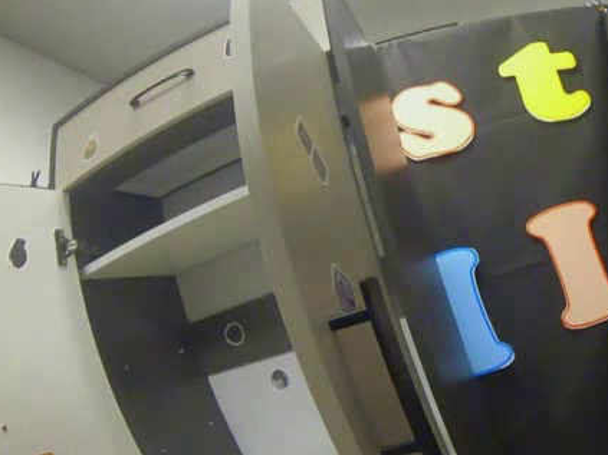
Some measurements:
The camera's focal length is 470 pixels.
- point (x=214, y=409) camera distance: 37in
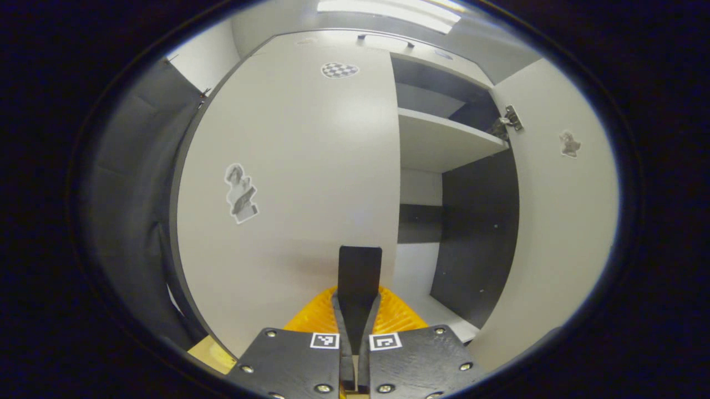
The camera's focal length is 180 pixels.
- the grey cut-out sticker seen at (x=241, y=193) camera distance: 6in
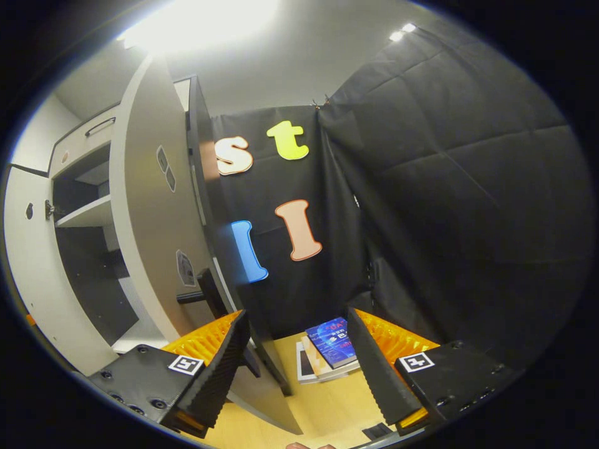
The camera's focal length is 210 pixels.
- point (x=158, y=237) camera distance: 5in
